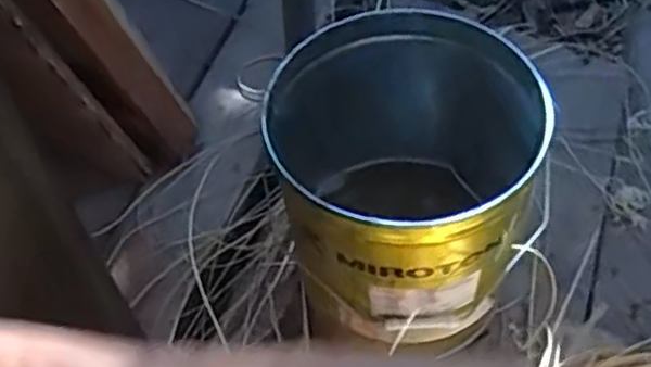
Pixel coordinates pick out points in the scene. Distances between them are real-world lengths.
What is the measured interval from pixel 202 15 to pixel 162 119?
1.324ft

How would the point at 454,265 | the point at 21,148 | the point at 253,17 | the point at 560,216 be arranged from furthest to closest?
the point at 253,17, the point at 560,216, the point at 21,148, the point at 454,265

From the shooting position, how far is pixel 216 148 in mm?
1198

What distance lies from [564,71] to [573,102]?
0.063 metres

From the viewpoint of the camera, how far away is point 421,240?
0.735m

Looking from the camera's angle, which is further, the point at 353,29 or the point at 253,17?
the point at 253,17

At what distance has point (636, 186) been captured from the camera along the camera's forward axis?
1.129 m

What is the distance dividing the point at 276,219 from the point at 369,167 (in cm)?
16.0

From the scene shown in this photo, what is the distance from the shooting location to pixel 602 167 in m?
1.142

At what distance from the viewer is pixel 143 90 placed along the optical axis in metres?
0.999

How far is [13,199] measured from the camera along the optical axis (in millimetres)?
1052

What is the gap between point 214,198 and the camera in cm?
114.3

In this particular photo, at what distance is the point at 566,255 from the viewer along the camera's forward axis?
1.059m

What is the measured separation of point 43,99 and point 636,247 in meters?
0.810

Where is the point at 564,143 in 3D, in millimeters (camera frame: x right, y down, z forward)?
(362, -60, 1154)

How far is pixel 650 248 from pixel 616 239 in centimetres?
4.7

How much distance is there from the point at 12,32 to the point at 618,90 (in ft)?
2.977

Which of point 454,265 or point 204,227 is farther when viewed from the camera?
point 204,227

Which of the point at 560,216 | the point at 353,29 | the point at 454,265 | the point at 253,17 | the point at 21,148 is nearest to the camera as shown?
the point at 454,265

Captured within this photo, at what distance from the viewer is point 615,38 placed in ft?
5.160

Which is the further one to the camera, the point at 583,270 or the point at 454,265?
the point at 583,270

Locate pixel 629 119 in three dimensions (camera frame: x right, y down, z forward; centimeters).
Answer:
(47.6, -9.9, 119.2)

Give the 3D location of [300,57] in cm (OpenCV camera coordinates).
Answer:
(-2.9, -14.3, 86.4)
